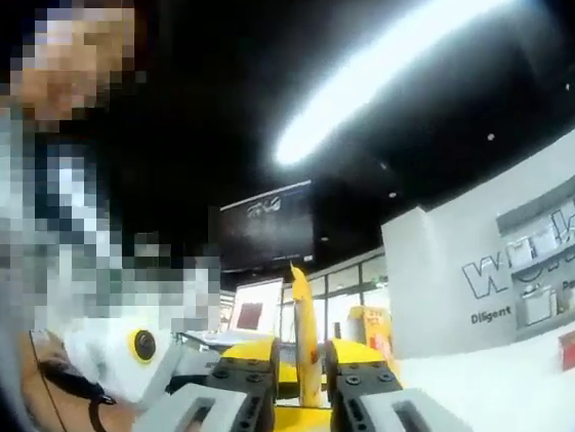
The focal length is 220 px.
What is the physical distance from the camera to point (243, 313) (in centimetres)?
84.6

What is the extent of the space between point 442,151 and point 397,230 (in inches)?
50.36

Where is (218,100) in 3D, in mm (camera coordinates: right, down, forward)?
(-669, -1115, 1779)

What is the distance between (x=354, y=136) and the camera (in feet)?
7.02

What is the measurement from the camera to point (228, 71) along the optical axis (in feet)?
5.12

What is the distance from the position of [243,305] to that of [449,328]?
2.28 meters

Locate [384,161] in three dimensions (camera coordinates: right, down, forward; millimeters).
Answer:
(1150, -675, 2350)

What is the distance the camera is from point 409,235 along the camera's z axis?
100.80 inches

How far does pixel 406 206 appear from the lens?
285.1 cm

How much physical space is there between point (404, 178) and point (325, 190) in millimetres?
1072

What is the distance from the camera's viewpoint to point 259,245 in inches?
34.06

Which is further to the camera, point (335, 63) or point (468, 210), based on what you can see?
point (468, 210)

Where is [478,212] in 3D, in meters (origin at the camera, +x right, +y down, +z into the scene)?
(2.292, -0.105, 1.860)

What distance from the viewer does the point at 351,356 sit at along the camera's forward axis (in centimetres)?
7.8

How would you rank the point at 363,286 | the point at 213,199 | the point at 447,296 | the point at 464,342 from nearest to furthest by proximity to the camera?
the point at 464,342 < the point at 447,296 < the point at 213,199 < the point at 363,286

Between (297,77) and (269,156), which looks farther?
(269,156)

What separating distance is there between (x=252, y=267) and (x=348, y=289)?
11.186 ft

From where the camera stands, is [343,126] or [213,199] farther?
[213,199]

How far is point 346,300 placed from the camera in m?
3.70

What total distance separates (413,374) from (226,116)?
2.33 metres

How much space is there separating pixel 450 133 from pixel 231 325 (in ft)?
9.23

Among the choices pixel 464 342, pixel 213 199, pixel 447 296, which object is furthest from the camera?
pixel 213 199

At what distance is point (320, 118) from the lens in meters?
1.72
